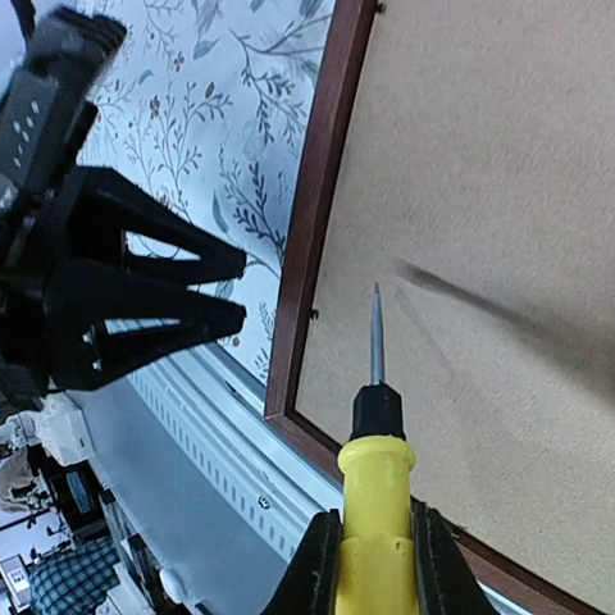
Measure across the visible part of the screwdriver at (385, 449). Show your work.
True size ≈ 1.6 cm
Endpoints: (342, 449), (411, 449)
Apparent size = 411 - 342 = 69 px
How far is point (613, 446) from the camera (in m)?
0.125
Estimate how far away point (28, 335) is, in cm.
13.1
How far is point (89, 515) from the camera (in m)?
2.577
